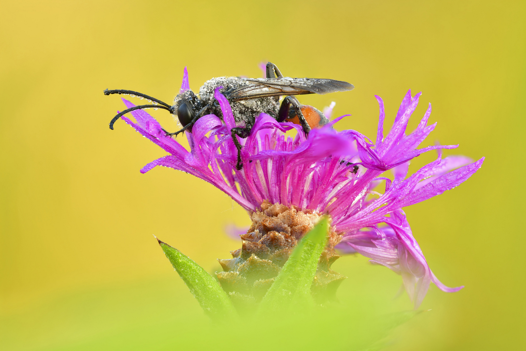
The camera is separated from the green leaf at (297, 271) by 5.9 cm.
